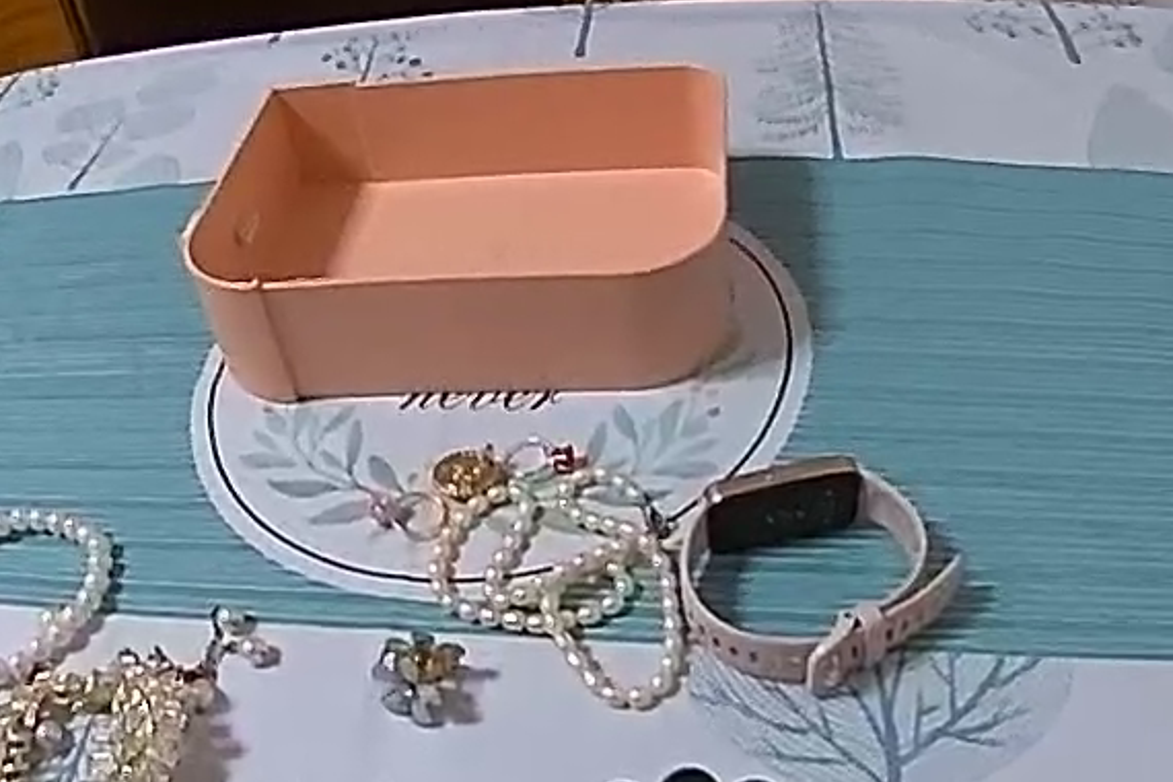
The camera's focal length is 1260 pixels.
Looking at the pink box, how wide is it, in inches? 7.5
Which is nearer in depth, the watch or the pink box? watch
